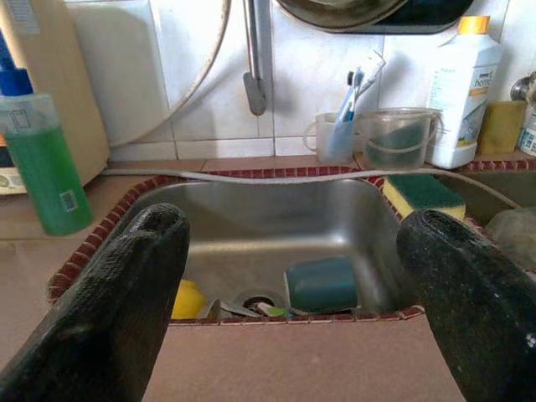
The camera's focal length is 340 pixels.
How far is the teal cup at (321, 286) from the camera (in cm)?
46.3
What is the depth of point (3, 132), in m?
0.363
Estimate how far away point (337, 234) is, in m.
0.611
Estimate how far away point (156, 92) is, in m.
0.592
